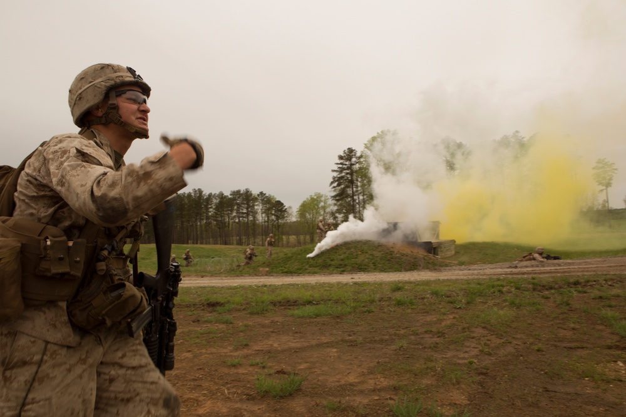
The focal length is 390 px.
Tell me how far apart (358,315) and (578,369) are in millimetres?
4025

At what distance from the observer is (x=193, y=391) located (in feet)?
14.7

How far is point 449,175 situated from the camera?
35.8m

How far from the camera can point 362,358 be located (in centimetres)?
526

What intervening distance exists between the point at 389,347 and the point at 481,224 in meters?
32.1

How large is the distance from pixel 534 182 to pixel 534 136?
4.11 meters

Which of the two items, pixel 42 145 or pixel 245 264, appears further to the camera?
pixel 245 264

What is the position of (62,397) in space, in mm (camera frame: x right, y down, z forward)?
(-1123, 851, 1762)

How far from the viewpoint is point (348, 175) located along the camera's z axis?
4875 centimetres

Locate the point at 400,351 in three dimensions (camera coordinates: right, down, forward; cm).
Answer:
(121, 198, 543)

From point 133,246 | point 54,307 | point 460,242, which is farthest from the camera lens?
point 460,242

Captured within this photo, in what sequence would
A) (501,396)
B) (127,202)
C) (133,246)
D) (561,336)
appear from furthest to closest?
1. (561,336)
2. (501,396)
3. (133,246)
4. (127,202)

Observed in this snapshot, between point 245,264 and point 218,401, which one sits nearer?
point 218,401

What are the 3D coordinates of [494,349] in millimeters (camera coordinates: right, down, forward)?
(2432, 1898, 5266)

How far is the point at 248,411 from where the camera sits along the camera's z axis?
389 cm

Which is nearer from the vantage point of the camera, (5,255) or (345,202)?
(5,255)

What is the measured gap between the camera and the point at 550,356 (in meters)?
4.89

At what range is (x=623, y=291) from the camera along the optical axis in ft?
26.3

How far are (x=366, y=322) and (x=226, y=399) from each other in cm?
359

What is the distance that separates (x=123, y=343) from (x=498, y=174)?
130 feet

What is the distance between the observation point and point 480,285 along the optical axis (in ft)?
34.4

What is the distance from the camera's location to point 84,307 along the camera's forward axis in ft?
6.12

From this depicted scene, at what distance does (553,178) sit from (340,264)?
23574 millimetres
